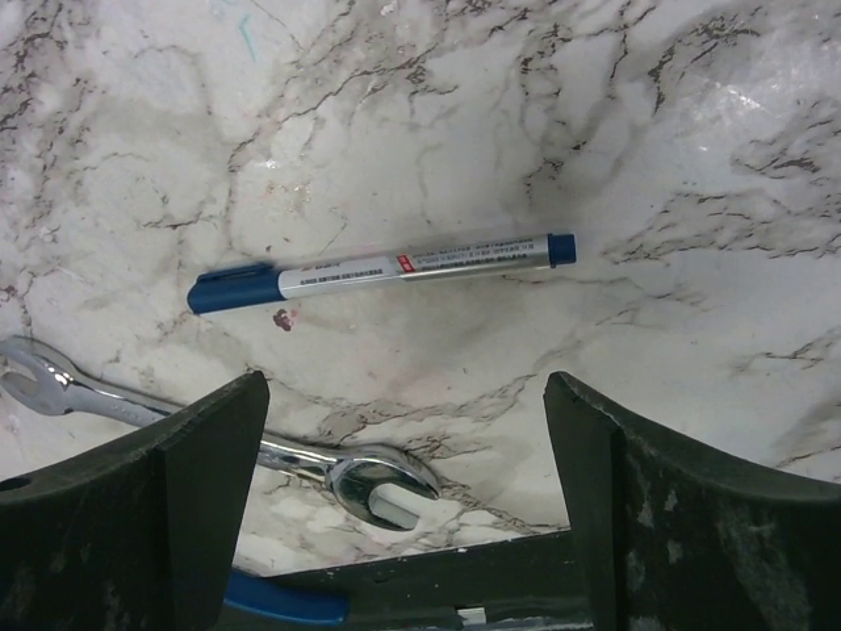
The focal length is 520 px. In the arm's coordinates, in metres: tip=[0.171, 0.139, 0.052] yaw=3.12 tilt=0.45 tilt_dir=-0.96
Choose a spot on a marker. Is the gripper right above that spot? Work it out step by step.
Marker: pixel (258, 283)
Spot straight below the gripper: (439, 319)
Error right in the image ~ -0.063 m
Error up in the image ~ 0.012 m
Image right, in the arm's axes = (cos(yaw), sin(yaw)) = (cos(3.12), sin(3.12)) = (-1.000, 0.022)
Image up, in the arm's axes = (-sin(yaw), cos(yaw)) = (-0.022, -1.000)
Move = error right * image right + error up * image up = -0.063 * (-1.000, 0.022) + 0.012 * (-0.022, -1.000) = (0.063, -0.013) m
Goal = tip + move = (0.171, 0.139) + (0.063, -0.013) = (0.234, 0.126) m
Distance to move = sqrt(0.063**2 + (-0.013)**2) = 0.064 m
Lined up (within 0.02 m)? 0.064 >= 0.02, so no
